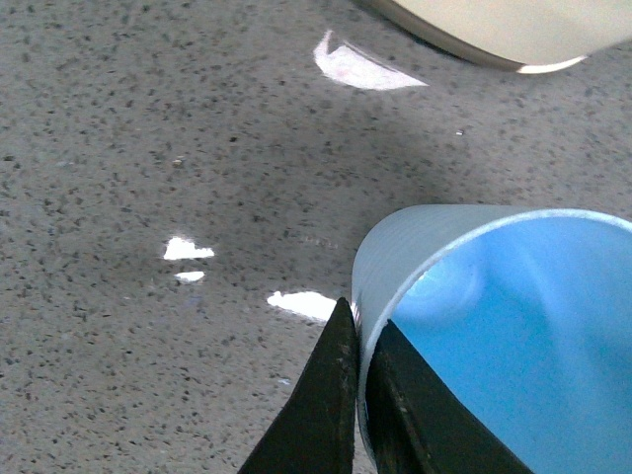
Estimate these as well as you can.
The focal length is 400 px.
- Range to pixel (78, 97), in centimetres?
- I'd say 13.8 centimetres.
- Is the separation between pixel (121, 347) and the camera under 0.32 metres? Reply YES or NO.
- YES.
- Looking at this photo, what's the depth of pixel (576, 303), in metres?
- It's roughly 0.115 metres from the lens.
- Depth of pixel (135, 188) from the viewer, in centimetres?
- 14.6 centimetres from the camera.
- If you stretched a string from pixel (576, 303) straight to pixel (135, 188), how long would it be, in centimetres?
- About 15.1 centimetres, straight-line.
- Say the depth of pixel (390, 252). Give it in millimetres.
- I'd say 104 millimetres.
